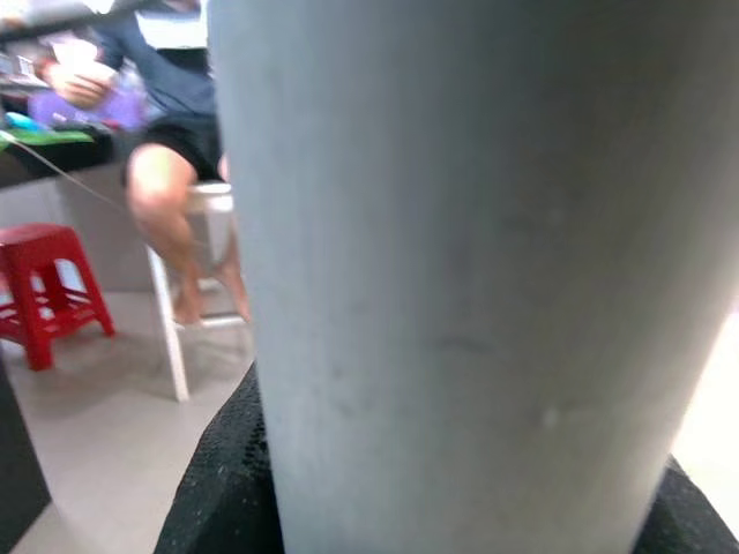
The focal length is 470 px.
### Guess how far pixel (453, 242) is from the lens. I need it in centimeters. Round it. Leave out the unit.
5

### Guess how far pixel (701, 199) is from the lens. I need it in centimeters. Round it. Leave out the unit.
5

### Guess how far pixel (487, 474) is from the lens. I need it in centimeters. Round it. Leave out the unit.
6

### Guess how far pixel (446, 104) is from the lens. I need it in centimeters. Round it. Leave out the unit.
4

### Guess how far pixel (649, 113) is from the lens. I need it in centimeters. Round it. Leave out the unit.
4

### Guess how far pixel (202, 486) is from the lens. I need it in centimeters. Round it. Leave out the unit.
6

